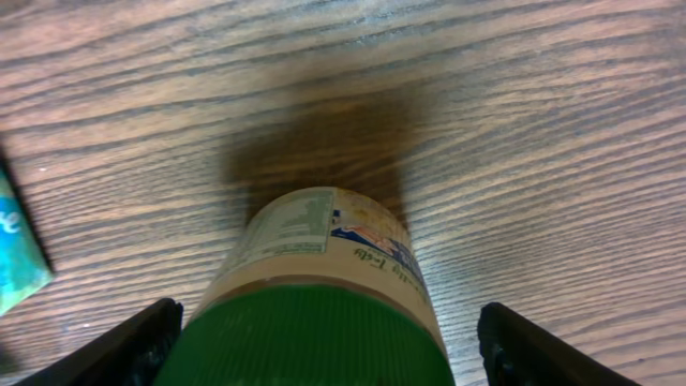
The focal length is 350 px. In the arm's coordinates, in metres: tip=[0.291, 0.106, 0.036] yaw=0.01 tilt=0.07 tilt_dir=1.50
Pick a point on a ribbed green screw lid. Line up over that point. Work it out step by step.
Ribbed green screw lid: pixel (306, 336)
Going straight down, the gripper lands at: (339, 243)
Offset right in the image ≈ -0.006 m
Offset up in the image ≈ 0.020 m, ignoring height (the point only appears below the landing spot because of the viewpoint)
Image right, in the arm's axes = (cos(yaw), sin(yaw)) = (cos(0.01), sin(0.01)) = (1.000, 0.010)
Image up, in the arm's axes = (-sin(yaw), cos(yaw)) = (-0.010, 1.000)
Move = offset right × image right + offset up × image up = -0.006 × (1.000, 0.010) + 0.020 × (-0.010, 1.000) = (-0.006, 0.020) m
Goal = tip + move = (0.291, 0.106) + (-0.006, 0.020) = (0.285, 0.126) m
Distance to move = √((-0.006)² + 0.020²) = 0.021 m
Lined up already (within 0.02 m)? 0.021 ≥ 0.02, so no
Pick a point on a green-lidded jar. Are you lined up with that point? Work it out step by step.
Green-lidded jar: pixel (315, 316)
Going straight down, the gripper lands at: (339, 243)
Offset right in the image ≈ -0.005 m
Offset up in the image ≈ 0.020 m, ignoring height (the point only appears below the landing spot because of the viewpoint)
Image right, in the arm's axes = (cos(yaw), sin(yaw)) = (cos(0.01), sin(0.01)) = (1.000, 0.010)
Image up, in the arm's axes = (-sin(yaw), cos(yaw)) = (-0.010, 1.000)
Move = offset right × image right + offset up × image up = -0.005 × (1.000, 0.010) + 0.020 × (-0.010, 1.000) = (-0.005, 0.020) m
Goal = tip + move = (0.291, 0.106) + (-0.005, 0.020) = (0.286, 0.126) m
Distance to move = √((-0.005)² + 0.020²) = 0.021 m
Lined up (within 0.02 m)? 0.021 ≥ 0.02, so no
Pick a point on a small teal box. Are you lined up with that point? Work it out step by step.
Small teal box: pixel (25, 271)
Going straight down, the gripper lands at: (339, 243)
Offset right in the image ≈ -0.118 m
Offset up in the image ≈ -0.009 m
Image right, in the arm's axes = (cos(yaw), sin(yaw)) = (cos(0.01), sin(0.01)) = (1.000, 0.010)
Image up, in the arm's axes = (-sin(yaw), cos(yaw)) = (-0.010, 1.000)
Move = offset right × image right + offset up × image up = -0.118 × (1.000, 0.010) + (-0.009) × (-0.010, 1.000) = (-0.118, -0.010) m
Goal = tip + move = (0.291, 0.106) + (-0.118, -0.010) = (0.173, 0.096) m
Distance to move = √((-0.118)² + (-0.010)²) = 0.118 m
Lined up (within 0.02 m)? 0.118 ≥ 0.02, so no
